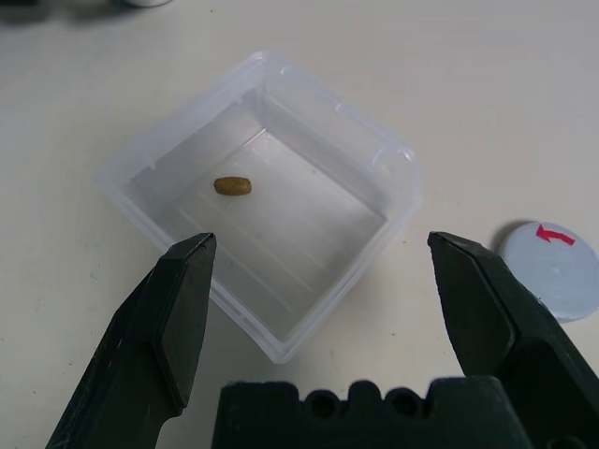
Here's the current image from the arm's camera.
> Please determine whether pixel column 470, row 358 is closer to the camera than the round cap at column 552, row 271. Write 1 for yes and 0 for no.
1
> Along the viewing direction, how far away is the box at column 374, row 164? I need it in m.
0.204 m.
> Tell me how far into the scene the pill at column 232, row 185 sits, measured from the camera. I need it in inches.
7.8 in.
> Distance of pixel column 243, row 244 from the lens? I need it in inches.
7.4 in.
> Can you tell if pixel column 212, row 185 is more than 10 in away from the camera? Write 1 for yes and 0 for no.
0
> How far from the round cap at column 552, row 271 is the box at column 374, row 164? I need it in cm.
10.3 cm.
